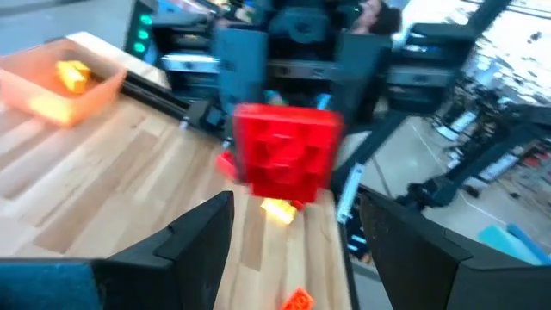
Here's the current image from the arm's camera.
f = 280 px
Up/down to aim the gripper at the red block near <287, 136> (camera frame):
up
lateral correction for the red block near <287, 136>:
left 6 millimeters
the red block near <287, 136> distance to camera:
104 millimeters
